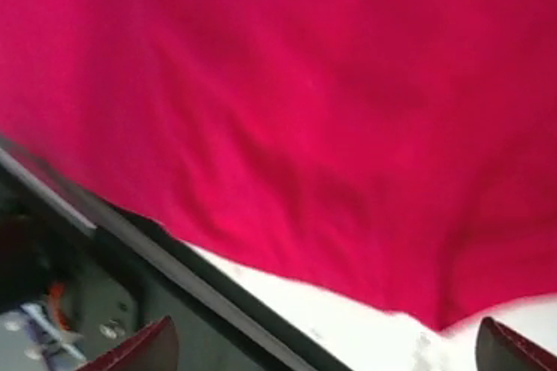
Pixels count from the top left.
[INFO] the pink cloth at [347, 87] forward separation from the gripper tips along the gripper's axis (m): 0.092
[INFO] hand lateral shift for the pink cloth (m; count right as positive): 0.007
